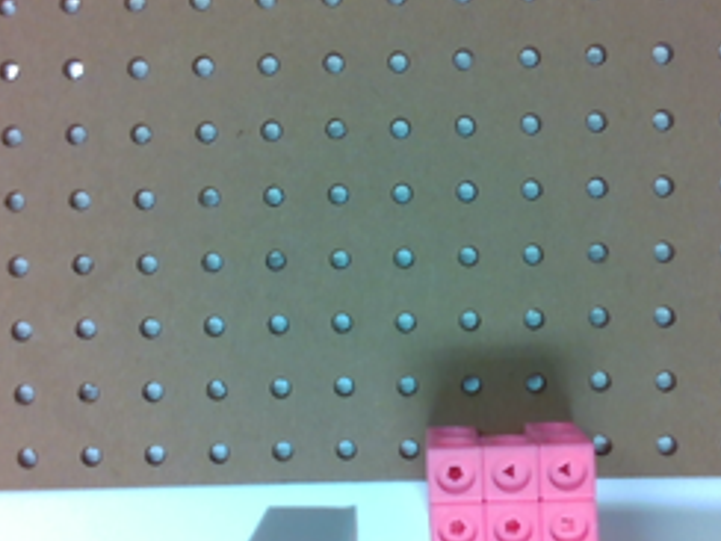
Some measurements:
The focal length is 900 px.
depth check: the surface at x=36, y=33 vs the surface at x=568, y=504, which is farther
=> the surface at x=36, y=33
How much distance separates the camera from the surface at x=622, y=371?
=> 35.0 cm
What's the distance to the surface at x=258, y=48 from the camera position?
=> 35.6 cm
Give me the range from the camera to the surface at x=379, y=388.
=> 35.6 cm
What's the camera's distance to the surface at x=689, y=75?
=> 34.7 cm
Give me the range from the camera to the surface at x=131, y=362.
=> 36.2 cm
